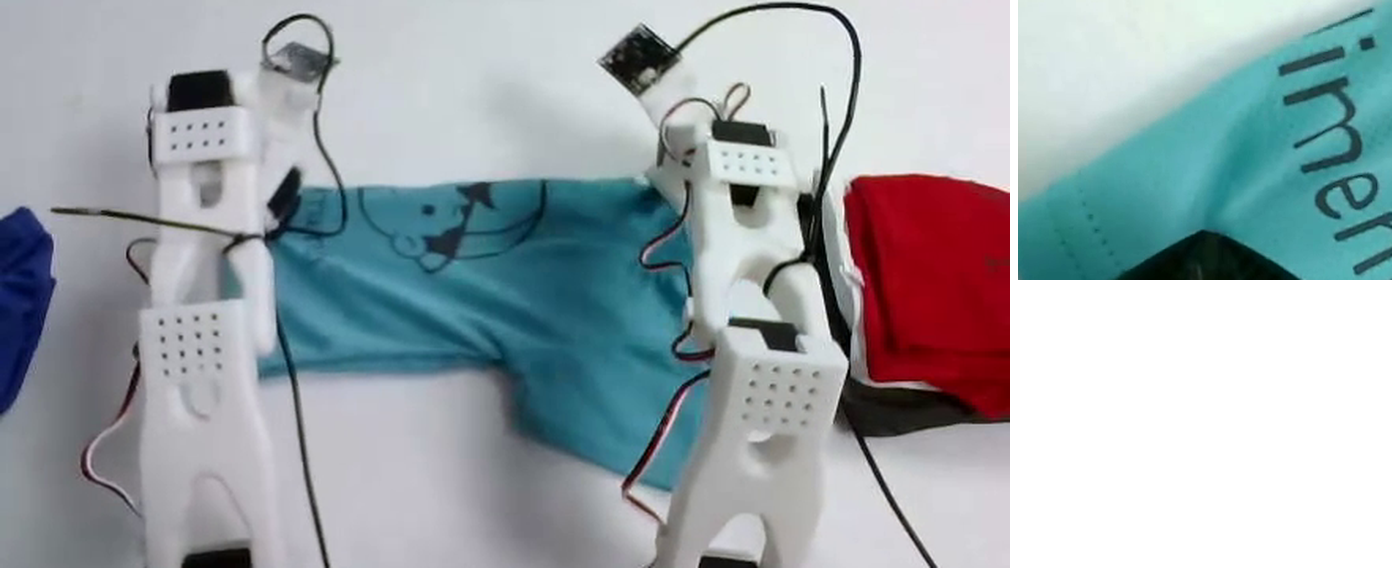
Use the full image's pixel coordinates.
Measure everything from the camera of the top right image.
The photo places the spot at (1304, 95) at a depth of 4.2 in.
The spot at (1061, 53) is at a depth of 4.2 in.
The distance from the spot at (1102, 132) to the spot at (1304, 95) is 1.6 in.
